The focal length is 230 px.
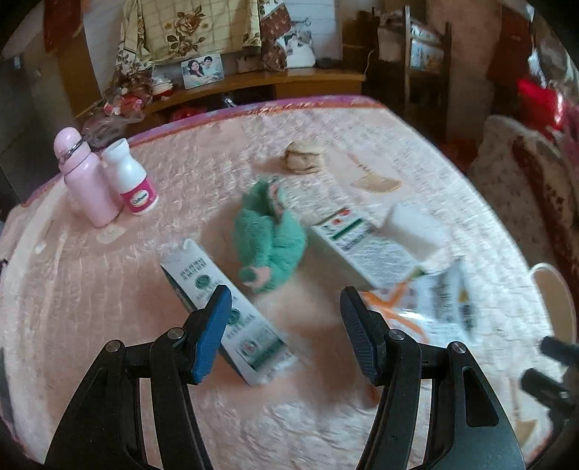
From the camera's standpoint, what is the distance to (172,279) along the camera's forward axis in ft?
0.48

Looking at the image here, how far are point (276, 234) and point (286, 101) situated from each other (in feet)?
1.61

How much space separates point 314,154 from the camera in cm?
27.8

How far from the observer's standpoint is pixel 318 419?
120mm

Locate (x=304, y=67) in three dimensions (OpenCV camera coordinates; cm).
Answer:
(10.5, -109.5, 117.5)

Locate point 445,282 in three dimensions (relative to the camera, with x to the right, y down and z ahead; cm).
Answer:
(12.5, 3.8, 14.6)

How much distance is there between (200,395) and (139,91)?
146.5 cm

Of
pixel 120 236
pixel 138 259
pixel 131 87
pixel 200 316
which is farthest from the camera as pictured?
pixel 131 87

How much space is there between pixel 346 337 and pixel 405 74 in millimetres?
1338

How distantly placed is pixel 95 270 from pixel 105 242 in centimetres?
4.7

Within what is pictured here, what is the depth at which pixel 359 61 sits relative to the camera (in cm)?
117.2

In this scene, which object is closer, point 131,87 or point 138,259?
point 138,259

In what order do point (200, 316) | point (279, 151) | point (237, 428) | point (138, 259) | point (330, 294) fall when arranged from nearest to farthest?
point (200, 316) < point (237, 428) < point (330, 294) < point (138, 259) < point (279, 151)

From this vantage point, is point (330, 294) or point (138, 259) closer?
point (330, 294)

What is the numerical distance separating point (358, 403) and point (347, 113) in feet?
1.73

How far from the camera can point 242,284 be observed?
0.640ft

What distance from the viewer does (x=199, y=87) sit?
1.04 metres

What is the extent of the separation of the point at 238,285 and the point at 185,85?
139.1 centimetres

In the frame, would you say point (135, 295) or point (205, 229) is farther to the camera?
point (205, 229)

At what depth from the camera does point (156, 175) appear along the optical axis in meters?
0.33

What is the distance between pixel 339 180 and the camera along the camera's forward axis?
28.6 cm

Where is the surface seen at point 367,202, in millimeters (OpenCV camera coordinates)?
(93, -38, 256)

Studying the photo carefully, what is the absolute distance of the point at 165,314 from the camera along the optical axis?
6.98 inches
